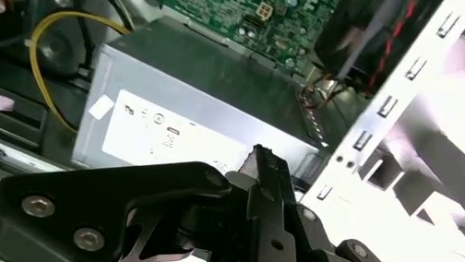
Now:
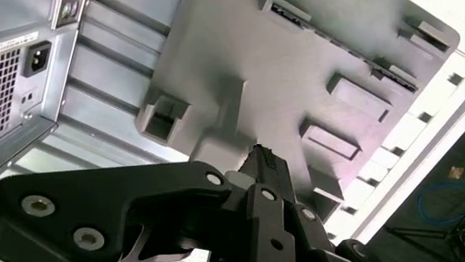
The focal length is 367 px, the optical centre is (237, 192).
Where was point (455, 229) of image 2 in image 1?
out of view
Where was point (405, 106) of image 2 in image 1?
out of view
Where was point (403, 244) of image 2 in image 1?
hidden
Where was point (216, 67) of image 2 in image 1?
[425, 125]
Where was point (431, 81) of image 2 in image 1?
out of view
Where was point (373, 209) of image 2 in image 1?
out of view
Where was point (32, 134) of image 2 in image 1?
hidden
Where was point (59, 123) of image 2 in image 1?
hidden
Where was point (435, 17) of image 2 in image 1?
out of view
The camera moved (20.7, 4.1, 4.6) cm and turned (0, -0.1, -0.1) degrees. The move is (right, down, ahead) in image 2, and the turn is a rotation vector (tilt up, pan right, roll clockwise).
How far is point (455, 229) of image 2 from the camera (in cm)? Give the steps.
Match in image 1: out of view, so can't triangulate
Depth by eye ≈ 127.7 cm
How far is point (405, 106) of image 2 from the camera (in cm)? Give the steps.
Match in image 1: out of view, so can't triangulate
Depth by eye ≈ 32.8 cm
